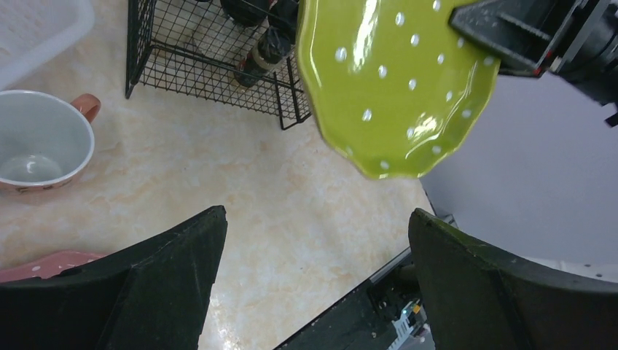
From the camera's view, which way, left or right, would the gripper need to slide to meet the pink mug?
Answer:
Left
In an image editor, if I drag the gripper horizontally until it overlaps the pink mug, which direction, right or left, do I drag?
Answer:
Left
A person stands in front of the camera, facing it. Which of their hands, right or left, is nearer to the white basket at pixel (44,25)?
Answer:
Right
